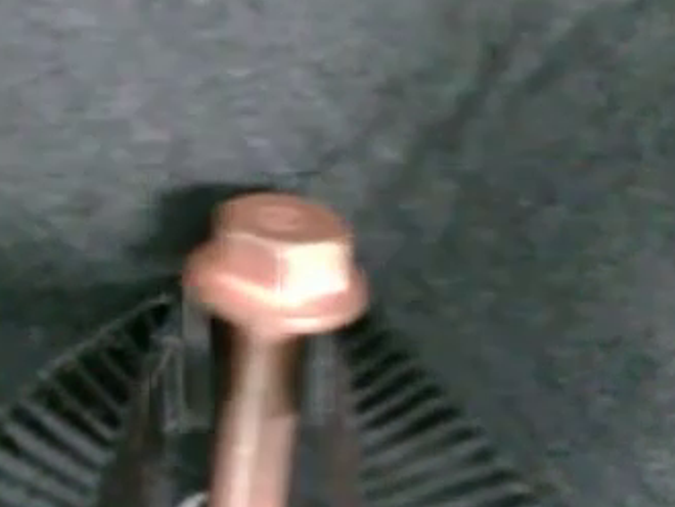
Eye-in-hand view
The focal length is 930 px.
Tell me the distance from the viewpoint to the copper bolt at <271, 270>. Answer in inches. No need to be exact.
approx. 4 inches
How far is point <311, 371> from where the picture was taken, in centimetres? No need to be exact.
approx. 10 centimetres
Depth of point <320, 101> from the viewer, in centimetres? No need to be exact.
approx. 10 centimetres
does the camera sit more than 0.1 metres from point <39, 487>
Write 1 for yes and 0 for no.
0
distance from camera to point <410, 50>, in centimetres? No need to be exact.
approx. 10 centimetres
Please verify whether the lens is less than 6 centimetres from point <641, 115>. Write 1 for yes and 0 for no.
0
